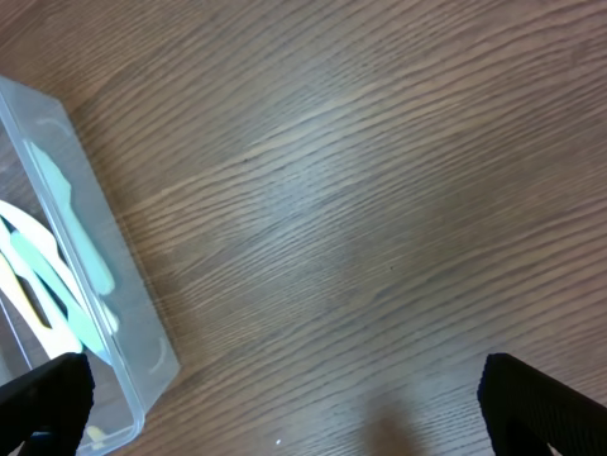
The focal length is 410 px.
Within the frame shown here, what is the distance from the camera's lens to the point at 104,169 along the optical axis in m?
0.384

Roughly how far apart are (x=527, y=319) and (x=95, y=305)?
346 mm

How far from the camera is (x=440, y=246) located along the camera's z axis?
35.2 cm

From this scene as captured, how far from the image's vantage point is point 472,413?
14.21 inches

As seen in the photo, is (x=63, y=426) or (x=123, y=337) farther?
(x=123, y=337)

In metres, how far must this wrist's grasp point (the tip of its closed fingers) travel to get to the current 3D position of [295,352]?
0.293

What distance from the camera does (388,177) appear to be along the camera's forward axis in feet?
1.156

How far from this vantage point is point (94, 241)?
0.379 metres

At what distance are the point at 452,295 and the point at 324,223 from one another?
0.407ft

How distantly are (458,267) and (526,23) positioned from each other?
20.0 centimetres

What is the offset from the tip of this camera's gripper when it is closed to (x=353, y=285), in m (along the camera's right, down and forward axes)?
(0.049, 0.016, 0.269)

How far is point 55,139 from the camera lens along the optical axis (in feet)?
1.142

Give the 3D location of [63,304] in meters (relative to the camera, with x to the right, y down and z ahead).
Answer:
(-0.239, 0.076, 0.394)

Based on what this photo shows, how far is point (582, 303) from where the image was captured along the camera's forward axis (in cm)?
34.2

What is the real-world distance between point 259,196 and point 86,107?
0.628 ft

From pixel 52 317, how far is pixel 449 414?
0.387 m

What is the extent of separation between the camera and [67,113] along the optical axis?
0.383m

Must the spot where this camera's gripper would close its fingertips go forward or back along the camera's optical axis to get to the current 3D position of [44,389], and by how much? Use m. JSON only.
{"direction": "back", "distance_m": 0.019}

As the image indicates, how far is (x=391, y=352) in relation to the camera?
0.365 m

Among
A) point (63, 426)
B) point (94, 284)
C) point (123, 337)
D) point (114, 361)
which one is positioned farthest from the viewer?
point (94, 284)

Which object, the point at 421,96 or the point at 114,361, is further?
the point at 421,96

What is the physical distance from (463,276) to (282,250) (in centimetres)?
15.5

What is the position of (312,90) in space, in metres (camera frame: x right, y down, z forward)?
(0.008, -0.118, 0.354)

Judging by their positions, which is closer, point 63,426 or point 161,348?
point 63,426

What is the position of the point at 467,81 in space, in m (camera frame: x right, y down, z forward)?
(0.132, -0.118, 0.338)

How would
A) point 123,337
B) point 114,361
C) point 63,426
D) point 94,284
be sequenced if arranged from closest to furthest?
point 63,426 < point 114,361 < point 123,337 < point 94,284

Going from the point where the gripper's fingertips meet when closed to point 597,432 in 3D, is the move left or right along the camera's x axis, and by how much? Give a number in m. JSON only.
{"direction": "right", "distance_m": 0.049}
